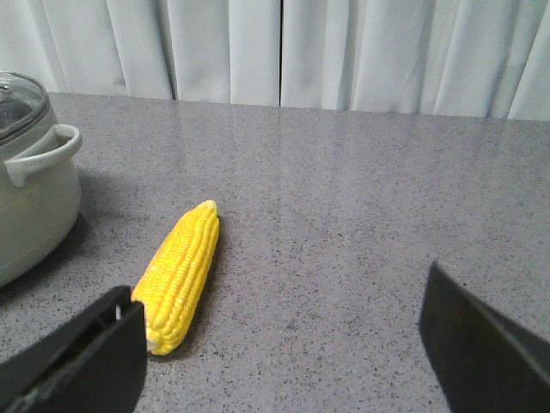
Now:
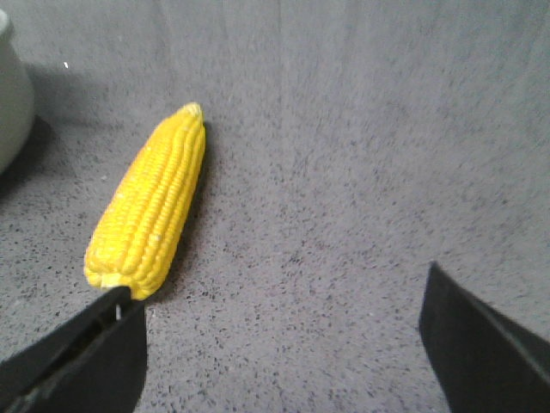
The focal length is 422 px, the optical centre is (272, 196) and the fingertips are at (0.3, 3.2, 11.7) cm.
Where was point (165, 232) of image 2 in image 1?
[187, 297]
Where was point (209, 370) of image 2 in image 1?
out of view
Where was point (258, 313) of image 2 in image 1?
[260, 369]
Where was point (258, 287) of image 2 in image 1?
[260, 349]
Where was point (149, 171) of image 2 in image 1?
[176, 250]
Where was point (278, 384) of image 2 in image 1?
out of view
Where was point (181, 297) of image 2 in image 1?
[196, 355]
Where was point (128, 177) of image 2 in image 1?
[159, 254]
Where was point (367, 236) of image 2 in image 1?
[351, 309]
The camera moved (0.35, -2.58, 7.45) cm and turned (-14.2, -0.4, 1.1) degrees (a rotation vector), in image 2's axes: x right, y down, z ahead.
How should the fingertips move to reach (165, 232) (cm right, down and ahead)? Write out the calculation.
Match in image 1: (187, 297)
Lens distortion: small
Corrected for the turn = (187, 297) rotated by (14.2, 0.4, -1.1) degrees = (193, 192)
Parallax in y = 192 - 232 = -40 px
Pixels from centre = 192 - 196 = -4 px
Depth = (focal length × move down - pixels from centre × move ahead) / parallax = (422 × (-2.58) - (-4) × 7.45) / (-40) = (-1088.76 - (-29.8)) / (-40) = -1058.96 / (-40) = 26.5 cm
Right of the camera = (x - centre x) × depth / focal length = (165 - 272) × 26.5 / 422 = -6.7 cm
Down from the camera = (y - centre y) × depth / focal length = (232 - 196) × 26.5 / 422 = 2.3 cm
Offset = (right, down, depth) - fingertips = (-6.7, 2.3, 26.5) - (0.3, 3.2, 11.7) = (-7.0, -0.9, 14.8) cm
If I closed now, would that point be between the fingertips? no
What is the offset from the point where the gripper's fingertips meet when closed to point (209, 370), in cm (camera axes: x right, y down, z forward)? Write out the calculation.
Match in image 1: out of view, so can't triangulate
Estimated depth ≈ 24.5 cm
Right of the camera = (x - centre x) × depth / focal length = (209 - 272) × 24.5 / 422 = -3.7 cm
Down from the camera = (y - centre y) × depth / focal length = (370 - 196) × 24.5 / 422 = 10.1 cm
Offset = (right, down, depth) - fingertips = (-3.7, 10.1, 24.5) - (0.3, 3.2, 11.7) = (-4.0, 6.9, 12.8) cm
If I closed now, would that point be between the fingertips? no
